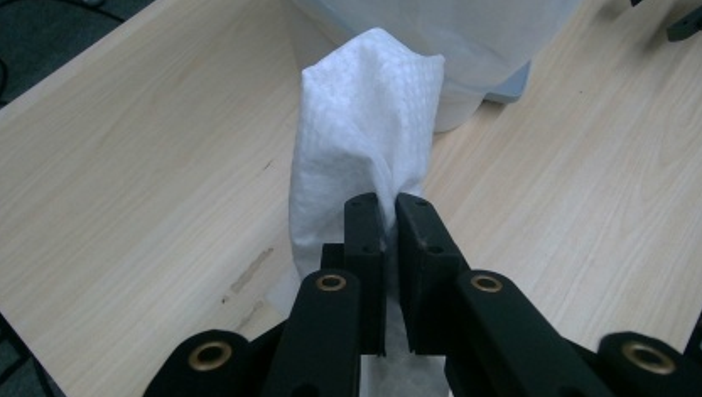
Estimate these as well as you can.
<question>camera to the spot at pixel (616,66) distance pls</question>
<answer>approx. 36.5 centimeters</answer>
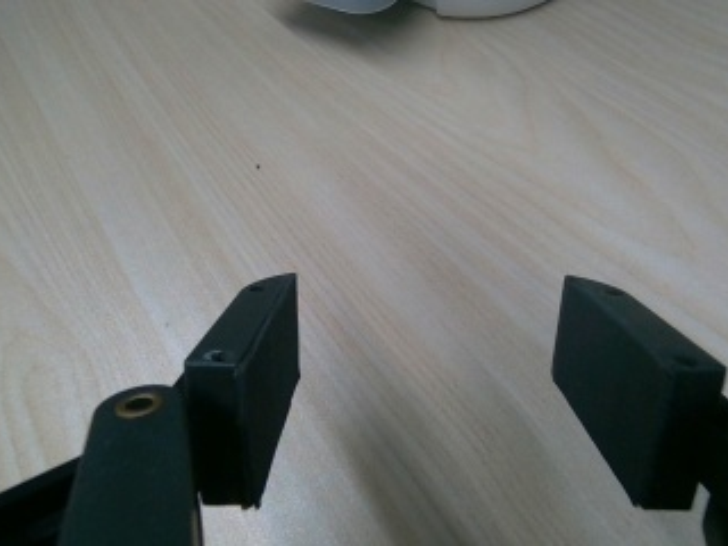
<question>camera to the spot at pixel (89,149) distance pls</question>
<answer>approx. 18.9 centimeters</answer>
